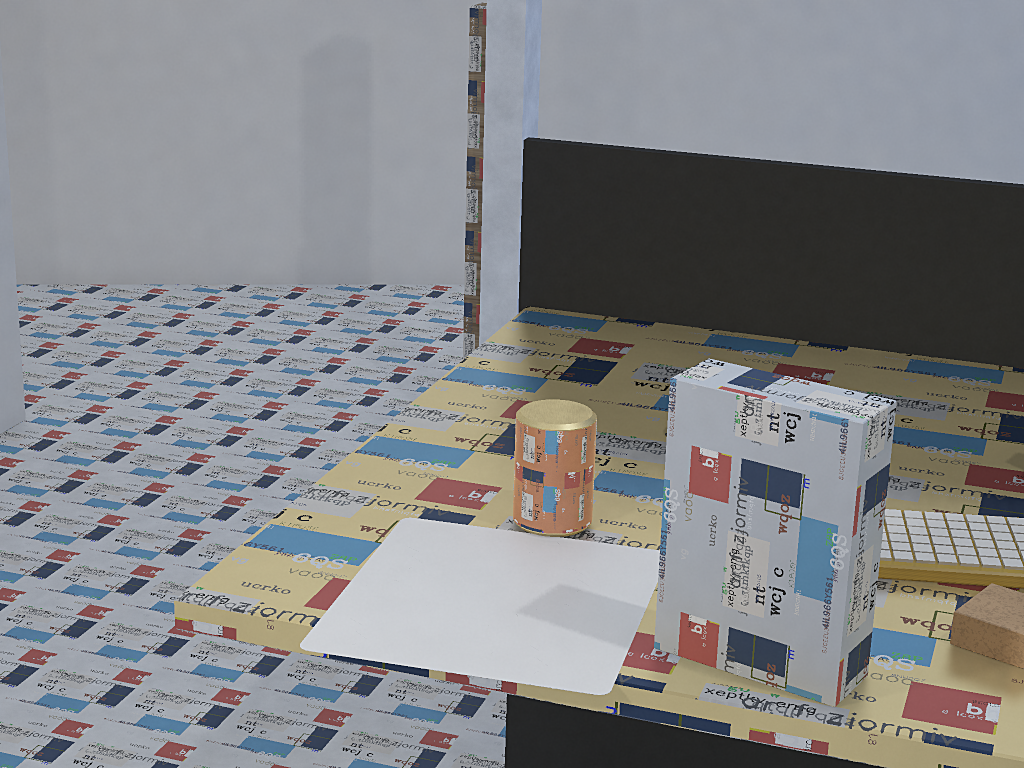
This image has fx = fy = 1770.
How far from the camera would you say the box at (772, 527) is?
1.33 metres.
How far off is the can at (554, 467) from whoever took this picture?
1.59 metres.
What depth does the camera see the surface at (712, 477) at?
1.34 metres.
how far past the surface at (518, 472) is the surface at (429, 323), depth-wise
3.15 metres.
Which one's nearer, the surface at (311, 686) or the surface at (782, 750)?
The surface at (782, 750).
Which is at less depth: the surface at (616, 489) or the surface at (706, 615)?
The surface at (706, 615).
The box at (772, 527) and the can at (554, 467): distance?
0.31 metres.
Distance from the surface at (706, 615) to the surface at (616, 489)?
0.36 metres.
